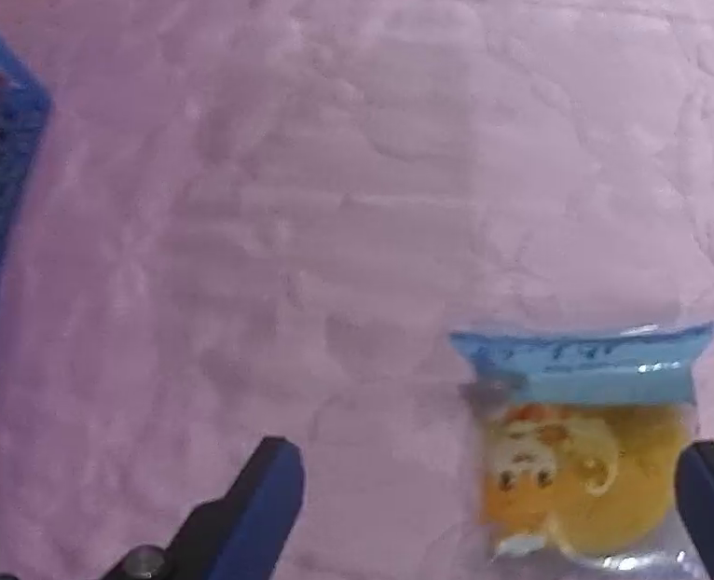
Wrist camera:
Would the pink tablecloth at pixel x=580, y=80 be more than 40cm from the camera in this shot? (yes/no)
No.
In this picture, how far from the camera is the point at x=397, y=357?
16.9cm or so.
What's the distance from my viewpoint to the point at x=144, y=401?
Somewhere near 19.3cm.
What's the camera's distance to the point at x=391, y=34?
Close to 20.4cm.
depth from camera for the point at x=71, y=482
I'd say 19.5cm.
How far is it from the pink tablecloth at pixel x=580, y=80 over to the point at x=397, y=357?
It comes to 11.2cm.
